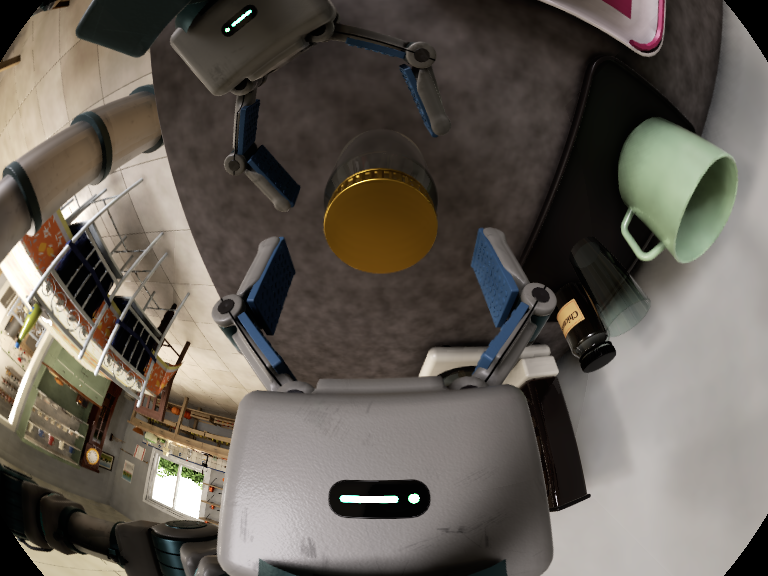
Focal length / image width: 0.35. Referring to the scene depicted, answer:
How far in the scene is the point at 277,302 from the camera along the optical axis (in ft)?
0.388

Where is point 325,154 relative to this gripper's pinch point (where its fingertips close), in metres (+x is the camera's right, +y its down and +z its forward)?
(-0.049, -0.094, 0.072)

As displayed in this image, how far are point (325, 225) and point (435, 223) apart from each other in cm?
6.1

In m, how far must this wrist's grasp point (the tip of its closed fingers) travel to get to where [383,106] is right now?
0.131

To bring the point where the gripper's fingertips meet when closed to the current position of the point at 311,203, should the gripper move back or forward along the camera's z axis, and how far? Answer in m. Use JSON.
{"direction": "forward", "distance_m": 0.106}

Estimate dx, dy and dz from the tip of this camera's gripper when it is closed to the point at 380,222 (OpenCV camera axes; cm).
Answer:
(-0.1, -1.6, 0.8)

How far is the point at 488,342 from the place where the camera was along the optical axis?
41.8cm

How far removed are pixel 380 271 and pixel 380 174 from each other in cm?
6.3

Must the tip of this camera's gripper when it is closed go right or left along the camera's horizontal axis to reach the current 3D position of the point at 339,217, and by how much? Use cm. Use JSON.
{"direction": "left", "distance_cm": 2.3}

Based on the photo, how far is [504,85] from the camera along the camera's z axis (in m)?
0.158

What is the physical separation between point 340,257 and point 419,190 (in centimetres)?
6.2

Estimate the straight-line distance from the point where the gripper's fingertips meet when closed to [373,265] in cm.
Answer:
3.1

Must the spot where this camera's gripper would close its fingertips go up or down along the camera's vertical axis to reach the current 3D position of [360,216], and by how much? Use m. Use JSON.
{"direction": "up", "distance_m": 0.018}

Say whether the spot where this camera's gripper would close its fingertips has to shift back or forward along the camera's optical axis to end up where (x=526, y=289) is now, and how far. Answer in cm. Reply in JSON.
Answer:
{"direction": "back", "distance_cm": 4.2}

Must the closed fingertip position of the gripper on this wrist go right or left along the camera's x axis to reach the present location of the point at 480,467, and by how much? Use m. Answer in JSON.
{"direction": "right", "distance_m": 0.020}

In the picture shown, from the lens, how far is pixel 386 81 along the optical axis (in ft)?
0.536

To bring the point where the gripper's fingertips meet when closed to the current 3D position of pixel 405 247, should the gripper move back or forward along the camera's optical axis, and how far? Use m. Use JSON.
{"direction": "forward", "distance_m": 0.020}

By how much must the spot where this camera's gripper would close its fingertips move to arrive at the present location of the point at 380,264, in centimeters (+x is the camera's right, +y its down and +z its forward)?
(-0.1, 0.6, 3.0)

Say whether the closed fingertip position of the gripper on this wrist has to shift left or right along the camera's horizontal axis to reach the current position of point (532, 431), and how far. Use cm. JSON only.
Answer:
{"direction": "right", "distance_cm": 3.4}

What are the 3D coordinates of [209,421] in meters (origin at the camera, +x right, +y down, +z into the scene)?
(-2.905, 2.222, 3.425)
